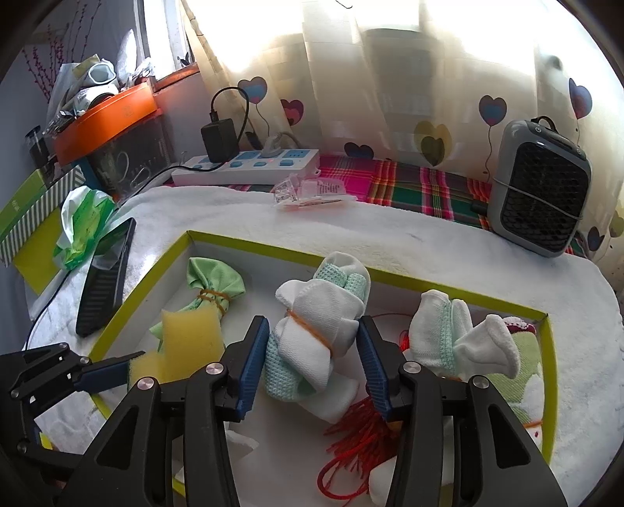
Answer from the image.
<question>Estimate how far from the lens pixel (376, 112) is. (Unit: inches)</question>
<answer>10.7 inches</answer>
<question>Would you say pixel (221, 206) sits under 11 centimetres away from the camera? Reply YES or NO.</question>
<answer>NO</answer>
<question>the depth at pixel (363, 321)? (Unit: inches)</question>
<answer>4.3 inches</answer>
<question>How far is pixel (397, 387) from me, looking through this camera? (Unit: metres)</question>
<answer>0.071 metres</answer>
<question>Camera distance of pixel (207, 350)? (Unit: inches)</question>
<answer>4.1 inches</answer>
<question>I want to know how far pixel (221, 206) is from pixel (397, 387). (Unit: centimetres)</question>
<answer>25.7 centimetres</answer>
